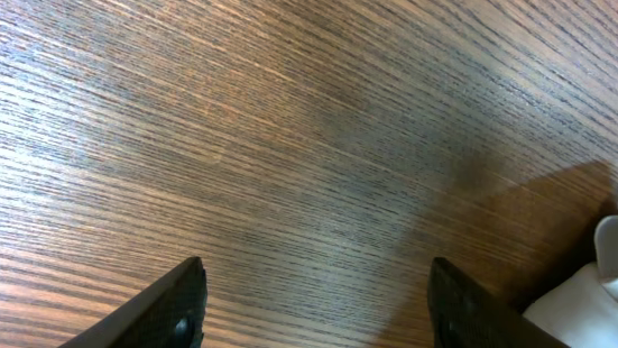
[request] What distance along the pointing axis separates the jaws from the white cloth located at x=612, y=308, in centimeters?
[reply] Approximately 4.0 centimeters.
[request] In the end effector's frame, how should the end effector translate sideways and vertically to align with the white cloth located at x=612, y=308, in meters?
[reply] It's 0.128 meters right and 0.060 meters down.
